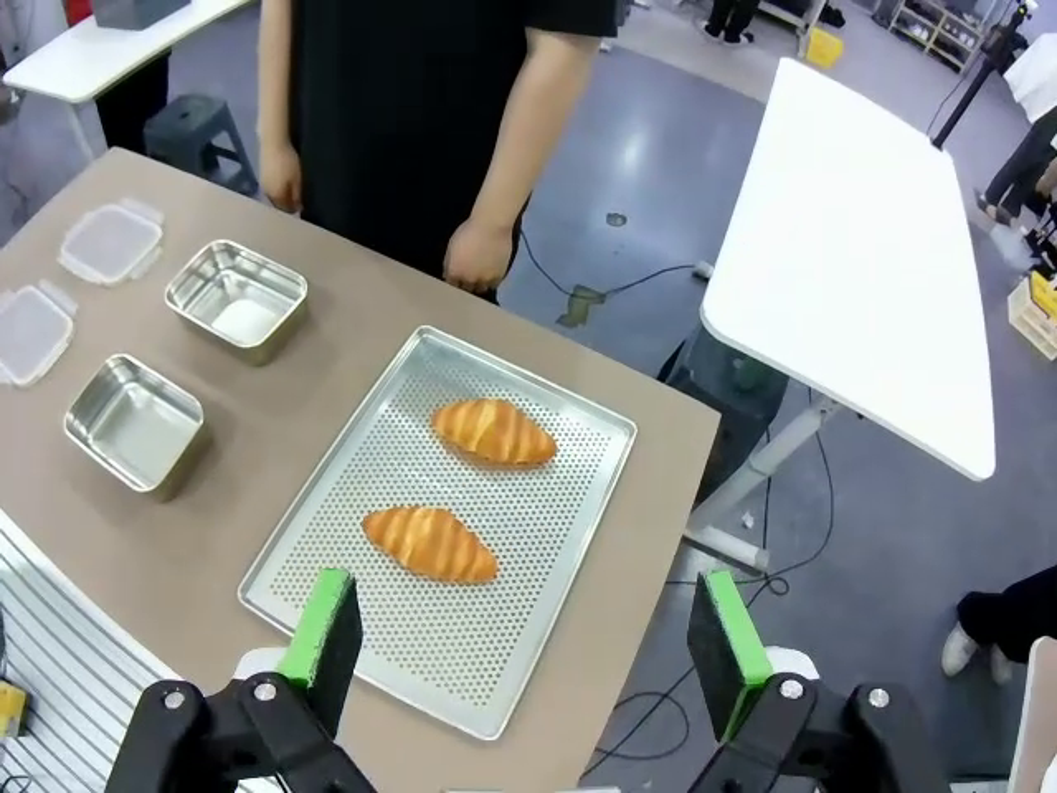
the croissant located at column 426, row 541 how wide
Approx. 72 mm.
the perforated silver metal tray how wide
Approx. 310 mm.
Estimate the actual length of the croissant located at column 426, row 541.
Approx. 123 mm.
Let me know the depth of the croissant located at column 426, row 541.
Approx. 582 mm.
